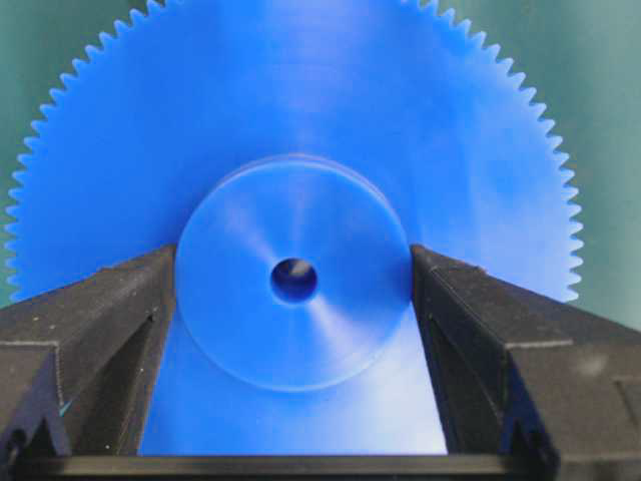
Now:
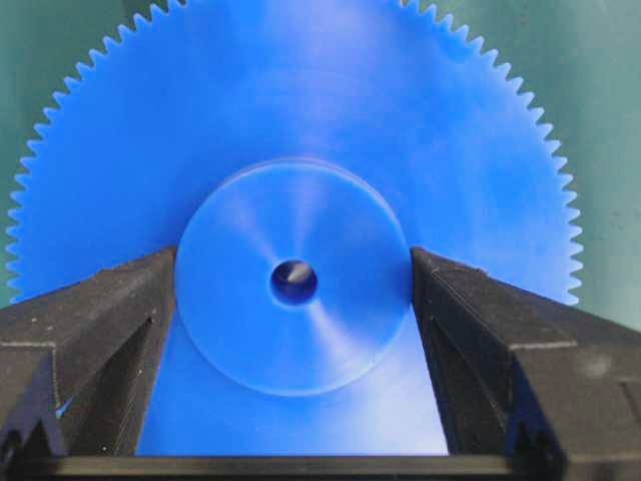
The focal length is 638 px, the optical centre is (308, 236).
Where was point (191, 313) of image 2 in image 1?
[189, 312]
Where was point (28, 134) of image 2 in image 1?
[25, 131]
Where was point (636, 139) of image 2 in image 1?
[639, 134]
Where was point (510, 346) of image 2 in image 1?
on the gripper
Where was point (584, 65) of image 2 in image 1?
[587, 59]
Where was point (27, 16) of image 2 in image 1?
[25, 11]
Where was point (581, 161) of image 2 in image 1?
[583, 157]
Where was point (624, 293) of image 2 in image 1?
[626, 289]
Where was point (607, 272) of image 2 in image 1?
[609, 268]
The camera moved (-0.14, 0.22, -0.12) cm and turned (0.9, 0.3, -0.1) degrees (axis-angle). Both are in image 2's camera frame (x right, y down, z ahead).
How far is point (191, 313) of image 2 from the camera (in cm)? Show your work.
In image 1: (189, 312)
Lens distortion: small
Corrected for the turn = (189, 312) rotated by (-0.9, -0.3, 0.1) degrees = (185, 322)
Disparity in y = 322 - 313 = 9 px, too small to triangulate
Depth ≈ 16.4 cm
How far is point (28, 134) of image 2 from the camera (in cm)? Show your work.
In image 1: (25, 131)
Lens distortion: small
Corrected for the turn = (25, 131) rotated by (-0.9, -0.3, 0.1) degrees = (22, 141)
Disparity in y = 141 - 134 = 7 px, too small to triangulate
Depth ≈ 24.5 cm
